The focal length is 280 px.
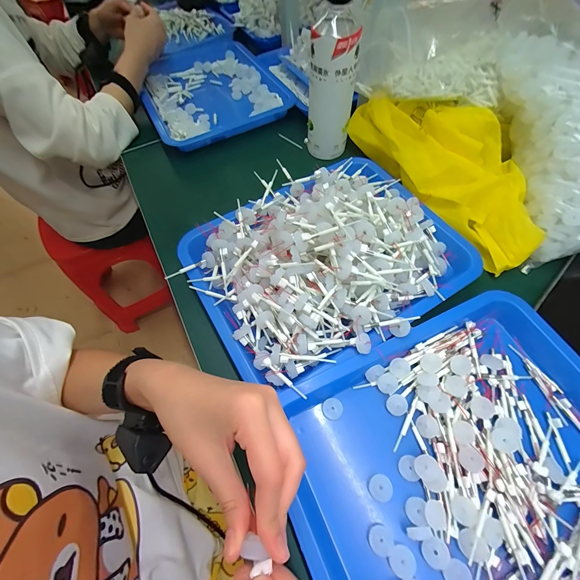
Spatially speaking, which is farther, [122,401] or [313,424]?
[313,424]

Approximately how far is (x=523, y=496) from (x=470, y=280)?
21.6 centimetres

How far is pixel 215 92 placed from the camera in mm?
604

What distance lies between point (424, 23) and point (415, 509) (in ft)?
1.873

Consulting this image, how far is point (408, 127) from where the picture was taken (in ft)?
1.338

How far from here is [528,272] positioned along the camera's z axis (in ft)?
1.247

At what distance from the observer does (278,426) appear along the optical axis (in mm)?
185

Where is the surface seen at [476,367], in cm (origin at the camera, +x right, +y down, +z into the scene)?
(20.3, 8.5, 30.9)

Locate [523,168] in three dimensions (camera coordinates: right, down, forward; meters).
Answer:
(0.318, -0.166, 0.386)

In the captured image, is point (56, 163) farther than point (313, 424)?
Yes

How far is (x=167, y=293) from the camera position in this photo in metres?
1.061

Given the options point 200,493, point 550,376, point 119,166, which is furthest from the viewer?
point 119,166

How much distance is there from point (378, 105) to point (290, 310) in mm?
370

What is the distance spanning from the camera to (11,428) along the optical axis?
23.0cm

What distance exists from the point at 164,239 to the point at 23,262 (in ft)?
4.347

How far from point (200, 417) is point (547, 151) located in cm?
48.7

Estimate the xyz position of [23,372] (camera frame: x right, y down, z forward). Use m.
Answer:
(-0.249, 0.077, 0.265)

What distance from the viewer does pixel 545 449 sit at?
271 millimetres

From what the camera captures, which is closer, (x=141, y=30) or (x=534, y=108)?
(x=534, y=108)

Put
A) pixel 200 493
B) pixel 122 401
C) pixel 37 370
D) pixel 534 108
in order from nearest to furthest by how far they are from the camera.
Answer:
pixel 122 401
pixel 37 370
pixel 534 108
pixel 200 493

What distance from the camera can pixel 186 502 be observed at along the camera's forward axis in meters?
0.407

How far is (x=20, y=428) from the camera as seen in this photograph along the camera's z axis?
238 millimetres

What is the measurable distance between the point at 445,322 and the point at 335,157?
33.6cm
